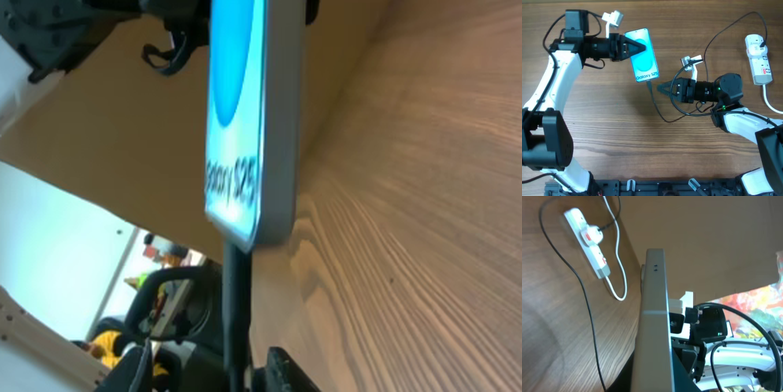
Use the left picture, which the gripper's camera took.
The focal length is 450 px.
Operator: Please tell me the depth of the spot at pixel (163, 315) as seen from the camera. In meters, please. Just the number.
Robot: 2.047
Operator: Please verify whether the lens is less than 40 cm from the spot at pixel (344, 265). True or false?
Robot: false
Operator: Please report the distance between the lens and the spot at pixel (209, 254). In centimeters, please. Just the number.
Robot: 91.9
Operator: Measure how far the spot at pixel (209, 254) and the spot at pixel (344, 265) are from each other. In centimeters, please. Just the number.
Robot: 43.1
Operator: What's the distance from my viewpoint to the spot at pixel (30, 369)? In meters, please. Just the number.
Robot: 0.320
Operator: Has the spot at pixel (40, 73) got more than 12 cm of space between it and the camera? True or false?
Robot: true
